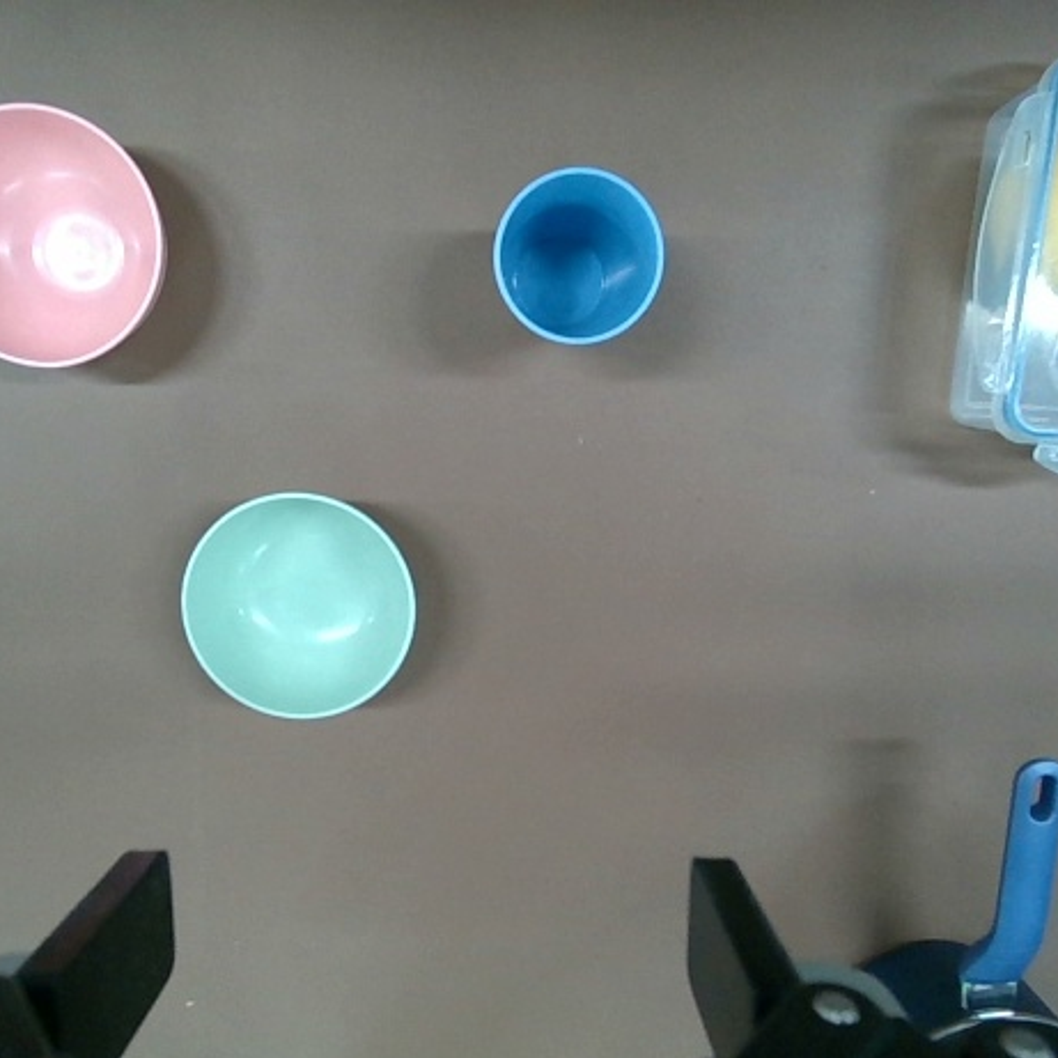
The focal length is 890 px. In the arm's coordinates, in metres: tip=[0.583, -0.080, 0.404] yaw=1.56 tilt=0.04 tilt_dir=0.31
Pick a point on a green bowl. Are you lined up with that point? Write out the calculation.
Green bowl: pixel (299, 590)
Going straight down, the gripper lands at: (464, 548)
Gap right in the image ≈ -0.106 m
Gap up in the image ≈ -0.024 m
Image right, in the arm's axes = (cos(yaw), sin(yaw)) = (cos(1.56), sin(1.56)) = (0.011, 1.000)
Image up, in the arm's axes = (-sin(yaw), cos(yaw)) = (-1.000, 0.011)
Move = gap right * image right + gap up * image up = -0.106 * (0.011, 1.000) + (-0.024) * (-1.000, 0.011) = (0.023, -0.106) m
New position = tip + move = (0.583, -0.080) + (0.023, -0.106) = (0.606, -0.186) m
Distance to move = sqrt(0.023^2 + (-0.106)^2) = 0.108 m
Lined up (within 0.02 m)? 0.108 >= 0.02, so no
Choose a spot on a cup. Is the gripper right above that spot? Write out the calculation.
Cup: pixel (579, 242)
Going straight down, the gripper lands at: (464, 548)
Gap right in the image ≈ 0.071 m
Gap up in the image ≈ 0.183 m
Image right, in the arm's axes = (cos(yaw), sin(yaw)) = (cos(1.56), sin(1.56)) = (0.011, 1.000)
Image up, in the arm's axes = (-sin(yaw), cos(yaw)) = (-1.000, 0.011)
Move = gap right * image right + gap up * image up = 0.071 * (0.011, 1.000) + 0.183 * (-1.000, 0.011) = (-0.182, 0.073) m
New position = tip + move = (0.583, -0.080) + (-0.182, 0.073) = (0.401, -0.007) m
Distance to move = sqrt((-0.182)^2 + 0.073^2) = 0.196 m
Lined up (within 0.02 m)? 0.196 >= 0.02, so no
